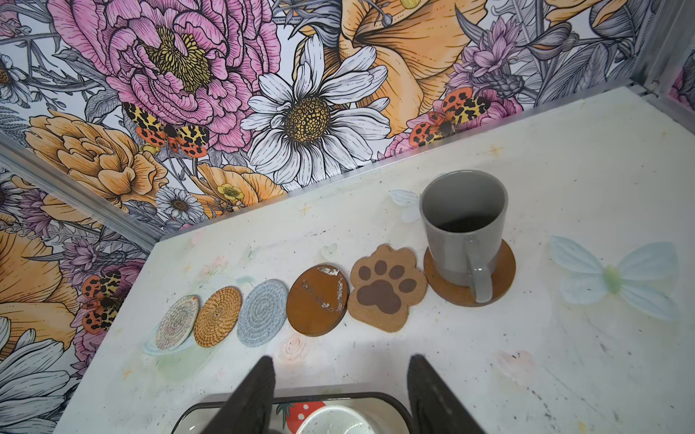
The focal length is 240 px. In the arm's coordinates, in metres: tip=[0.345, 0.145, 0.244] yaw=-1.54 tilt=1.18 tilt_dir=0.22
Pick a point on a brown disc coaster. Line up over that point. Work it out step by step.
Brown disc coaster: at (504, 270)
Going straight down, the gripper lands at: (425, 411)
Offset right in the image ≈ 0.125 m
Offset up in the image ≈ 0.131 m
Image right, in the arm's axes = (cos(yaw), sin(yaw)) = (cos(-1.54), sin(-1.54)) = (0.031, -1.000)
Image up, in the arm's axes = (-sin(yaw), cos(yaw)) = (1.000, 0.031)
Move = offset right × image right + offset up × image up = 0.125 × (0.031, -1.000) + 0.131 × (1.000, 0.031) = (0.135, -0.121) m
Goal = tip + move = (0.345, 0.145) + (0.135, -0.121) = (0.480, 0.024) m
Distance to move = √(0.135² + (-0.121)²) = 0.181 m
Lined up already (within 0.02 m)? 0.181 ≥ 0.02, so no
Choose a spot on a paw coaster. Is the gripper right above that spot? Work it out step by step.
Paw coaster: at (384, 290)
Going straight down, the gripper lands at: (425, 411)
Offset right in the image ≈ -0.029 m
Offset up in the image ≈ 0.136 m
Image right, in the arm's axes = (cos(yaw), sin(yaw)) = (cos(-1.54), sin(-1.54)) = (0.031, -1.000)
Image up, in the arm's axes = (-sin(yaw), cos(yaw)) = (1.000, 0.031)
Move = offset right × image right + offset up × image up = -0.029 × (0.031, -1.000) + 0.136 × (1.000, 0.031) = (0.135, 0.033) m
Goal = tip + move = (0.345, 0.145) + (0.135, 0.033) = (0.480, 0.178) m
Distance to move = √(0.135² + 0.033²) = 0.139 m
Lined up (within 0.02 m)? 0.139 ≥ 0.02, so no
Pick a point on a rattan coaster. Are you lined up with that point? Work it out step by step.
Rattan coaster: at (218, 315)
Going straight down, the gripper lands at: (425, 411)
Offset right in the image ≈ -0.353 m
Offset up in the image ≈ 0.150 m
Image right, in the arm's axes = (cos(yaw), sin(yaw)) = (cos(-1.54), sin(-1.54)) = (0.031, -1.000)
Image up, in the arm's axes = (-sin(yaw), cos(yaw)) = (1.000, 0.031)
Move = offset right × image right + offset up × image up = -0.353 × (0.031, -1.000) + 0.150 × (1.000, 0.031) = (0.139, 0.358) m
Goal = tip + move = (0.345, 0.145) + (0.139, 0.358) = (0.484, 0.503) m
Distance to move = √(0.139² + 0.358²) = 0.384 m
Lined up (within 0.02 m)? 0.384 ≥ 0.02, so no
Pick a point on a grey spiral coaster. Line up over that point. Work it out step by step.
Grey spiral coaster: at (259, 317)
Going straight down, the gripper lands at: (425, 411)
Offset right in the image ≈ -0.250 m
Offset up in the image ≈ 0.131 m
Image right, in the arm's axes = (cos(yaw), sin(yaw)) = (cos(-1.54), sin(-1.54)) = (0.031, -1.000)
Image up, in the arm's axes = (-sin(yaw), cos(yaw)) = (1.000, 0.031)
Move = offset right × image right + offset up × image up = -0.250 × (0.031, -1.000) + 0.131 × (1.000, 0.031) = (0.123, 0.254) m
Goal = tip + move = (0.345, 0.145) + (0.123, 0.254) = (0.468, 0.399) m
Distance to move = √(0.123² + 0.254²) = 0.282 m
Lined up already (within 0.02 m)? 0.282 ≥ 0.02, so no
